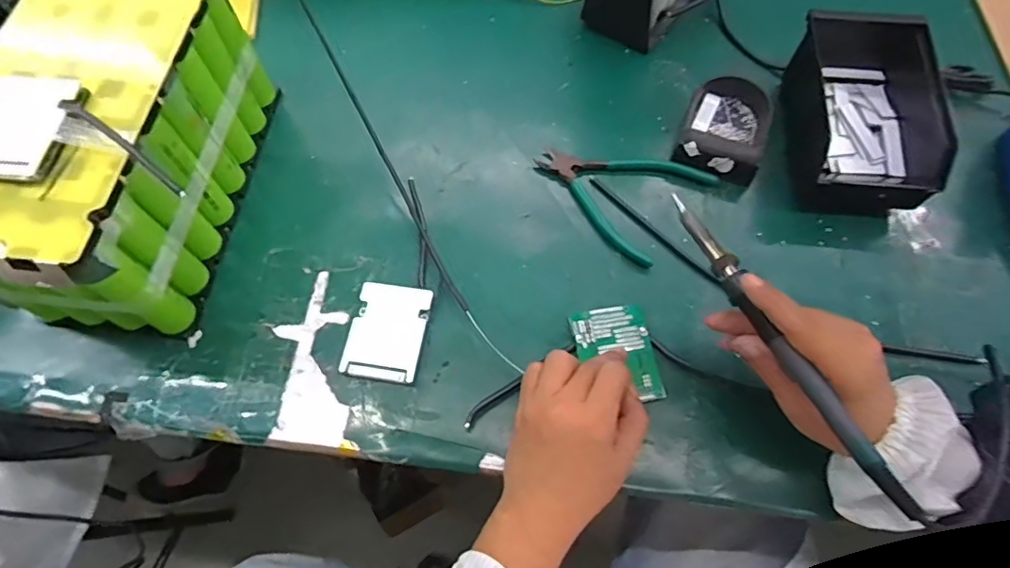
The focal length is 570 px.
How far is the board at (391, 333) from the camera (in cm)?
47.0
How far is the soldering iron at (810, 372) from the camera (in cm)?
36.0
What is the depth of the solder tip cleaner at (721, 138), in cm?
53.2
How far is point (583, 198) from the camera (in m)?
0.520
